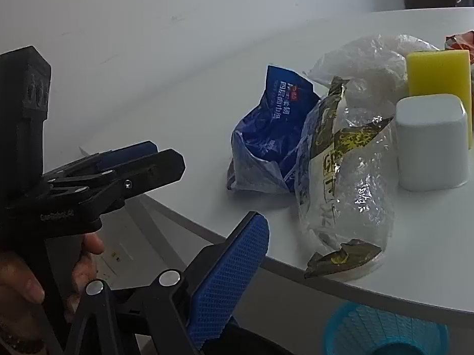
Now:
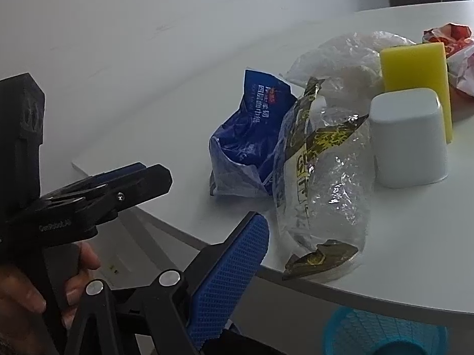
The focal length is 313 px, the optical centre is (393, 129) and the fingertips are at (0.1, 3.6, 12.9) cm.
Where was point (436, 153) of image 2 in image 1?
[458, 159]
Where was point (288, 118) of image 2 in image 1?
[312, 116]
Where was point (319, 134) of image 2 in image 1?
[344, 134]
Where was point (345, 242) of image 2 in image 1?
[368, 243]
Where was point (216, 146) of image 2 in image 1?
[239, 140]
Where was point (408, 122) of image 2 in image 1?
[433, 127]
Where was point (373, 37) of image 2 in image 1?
[397, 40]
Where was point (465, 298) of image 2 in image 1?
out of view
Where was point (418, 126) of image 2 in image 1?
[443, 131]
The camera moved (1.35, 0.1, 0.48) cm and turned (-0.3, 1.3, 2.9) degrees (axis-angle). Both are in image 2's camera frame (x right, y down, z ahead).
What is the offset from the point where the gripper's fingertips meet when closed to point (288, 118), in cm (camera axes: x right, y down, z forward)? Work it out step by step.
In image 1: (312, 116)
Lens distortion: too large to triangulate
Depth by eye ≈ 24.6 cm
Right of the camera ≈ -8.6 cm
Down from the camera ≈ -0.9 cm
Offset = (right, down, depth) - fingertips = (-8.6, -0.9, 24.6) - (0.1, 3.6, 12.9) = (-8.7, -4.5, 11.7) cm
Between the fingers? no
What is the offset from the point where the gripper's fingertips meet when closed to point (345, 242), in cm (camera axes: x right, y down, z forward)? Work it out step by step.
In image 1: (368, 243)
Lens distortion: too large to triangulate
Depth by eye ≈ 18.6 cm
Right of the camera ≈ -3.1 cm
Down from the camera ≈ 7.1 cm
Offset = (right, down, depth) - fingertips = (-3.1, 7.1, 18.6) - (0.1, 3.6, 12.9) = (-3.2, 3.5, 5.7) cm
Between the fingers? no
